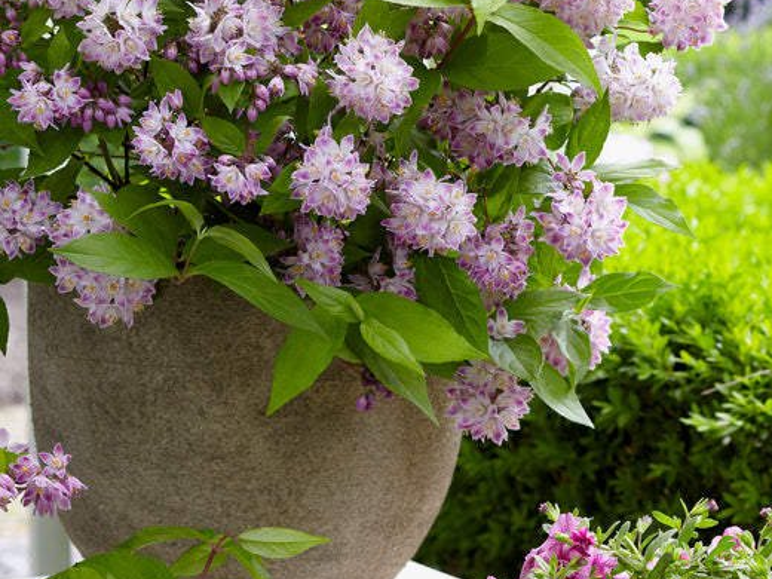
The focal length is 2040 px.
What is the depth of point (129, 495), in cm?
149.2
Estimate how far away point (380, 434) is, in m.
1.515
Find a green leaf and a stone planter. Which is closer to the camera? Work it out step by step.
Green leaf: at (262, 293), depth: about 130.1 cm
Stone planter: at (230, 452), depth: about 147.5 cm
Depths: 130.1 < 147.5
Closer to the camera: green leaf
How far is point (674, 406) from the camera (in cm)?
200.1
